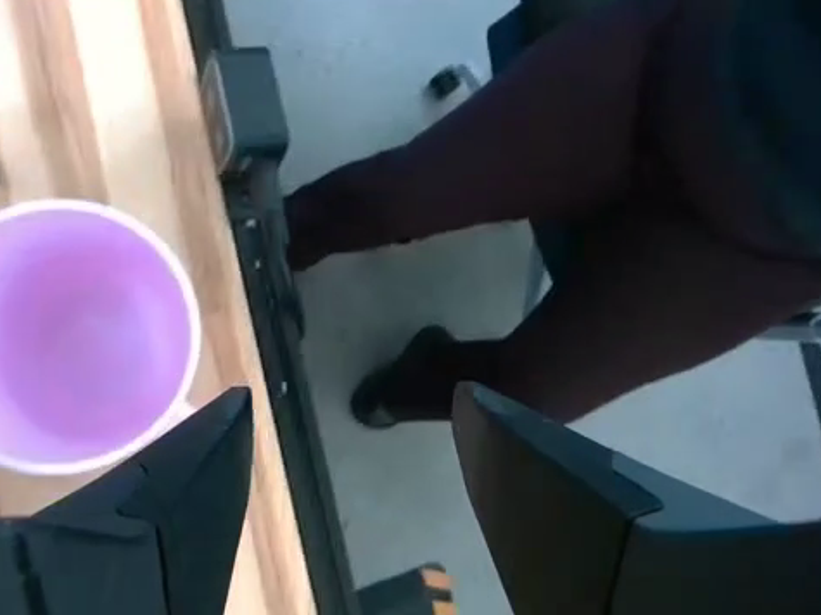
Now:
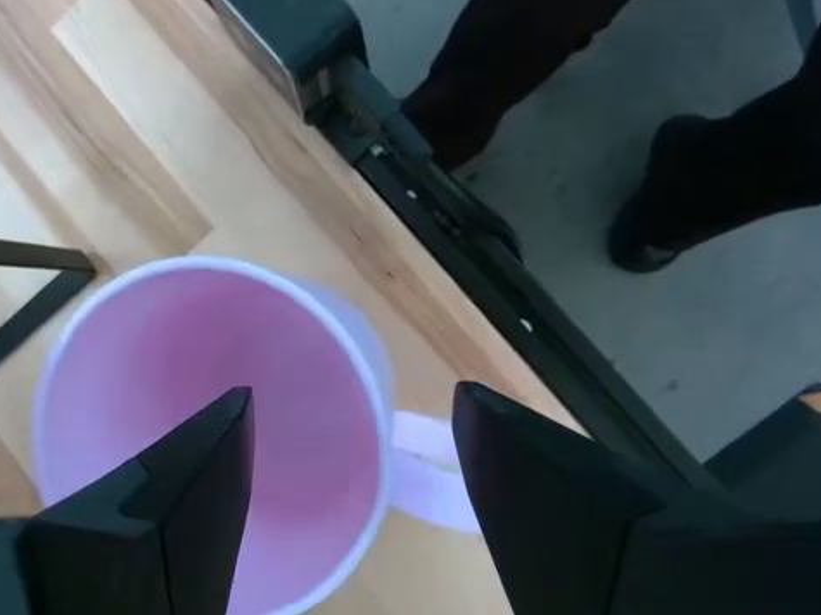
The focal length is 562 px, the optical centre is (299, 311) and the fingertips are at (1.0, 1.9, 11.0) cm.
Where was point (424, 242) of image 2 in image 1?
[248, 296]
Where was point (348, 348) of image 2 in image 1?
[192, 348]
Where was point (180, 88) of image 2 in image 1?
[141, 100]
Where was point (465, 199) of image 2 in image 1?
[289, 287]
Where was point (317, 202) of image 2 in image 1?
[192, 230]
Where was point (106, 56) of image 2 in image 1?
[99, 40]
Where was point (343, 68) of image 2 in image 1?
[263, 163]
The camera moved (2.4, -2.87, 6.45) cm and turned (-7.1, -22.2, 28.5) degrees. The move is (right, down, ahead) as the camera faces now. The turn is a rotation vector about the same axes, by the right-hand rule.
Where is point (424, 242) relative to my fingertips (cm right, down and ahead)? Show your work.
In image 1: (248, 296)
Lens distortion: small
Corrected for the turn = (248, 296) rotated by (7.1, 22.2, -28.5) degrees = (443, 198)
Disparity in y = 198 - 242 = -44 px
Pixels from centre = 198 - 311 = -113 px
Depth = (focal length * move down - pixels from centre * move ahead) / disparity = (562 * (-2.87) - (-113) * 6.45) / (-44) = (-1612.94 - (-728.85)) / (-44) = -884.09 / (-44) = 20.1 cm
Right of the camera = (x - centre x) * depth / focal length = (424 - 299) * 20.1 / 562 = 4.5 cm
Down from the camera = (y - centre y) * depth / focal length = (242 - 311) * 20.1 / 562 = -2.5 cm
Offset = (right, down, depth) - fingertips = (4.5, -2.5, 20.1) - (1.0, 1.9, 11.0) = (3.5, -4.4, 9.1) cm
Is that point where the fingertips would close? no
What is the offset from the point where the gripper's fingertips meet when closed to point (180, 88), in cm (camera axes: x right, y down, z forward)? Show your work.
In image 1: (141, 100)
Lens distortion: small
Corrected for the turn = (141, 100) rotated by (7.1, 22.2, -28.5) degrees = (256, 84)
Disparity in x = 256 - 180 = 76 px
Pixels from centre = 256 - 299 = -43 px
Depth = (focal length * move right - pixels from centre * move ahead) / disparity = (562 * 2.4 - (-43) * 6.45) / 76 = (1348.8 - (-277.35)) / 76 = 1626.15 / 76 = 21.4 cm
Right of the camera = (x - centre x) * depth / focal length = (180 - 299) * 21.4 / 562 = -4.5 cm
Down from the camera = (y - centre y) * depth / focal length = (88 - 311) * 21.4 / 562 = -8.5 cm
Offset = (right, down, depth) - fingertips = (-4.5, -8.5, 21.4) - (1.0, 1.9, 11.0) = (-5.5, -10.4, 10.4) cm
Is that point where the fingertips would close? no
